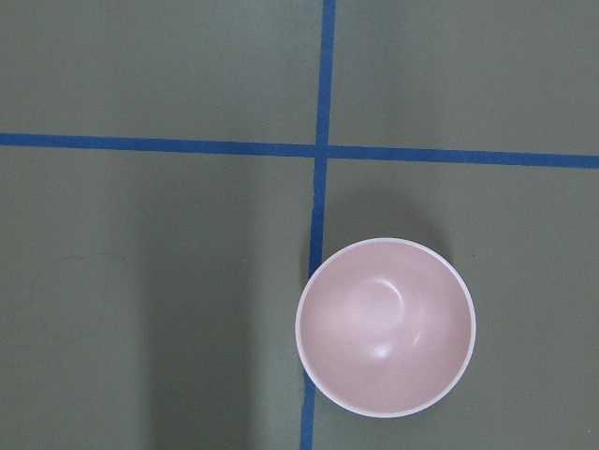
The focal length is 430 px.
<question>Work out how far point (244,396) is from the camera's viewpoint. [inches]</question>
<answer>12.6 in</answer>
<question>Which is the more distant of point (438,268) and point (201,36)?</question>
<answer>point (201,36)</answer>
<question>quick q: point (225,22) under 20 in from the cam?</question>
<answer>yes</answer>
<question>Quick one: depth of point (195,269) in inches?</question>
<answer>12.6 in</answer>
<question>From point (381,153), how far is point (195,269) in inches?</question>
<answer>6.4 in</answer>
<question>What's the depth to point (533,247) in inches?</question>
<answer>12.5 in</answer>
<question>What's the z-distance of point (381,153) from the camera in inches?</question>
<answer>12.5 in</answer>
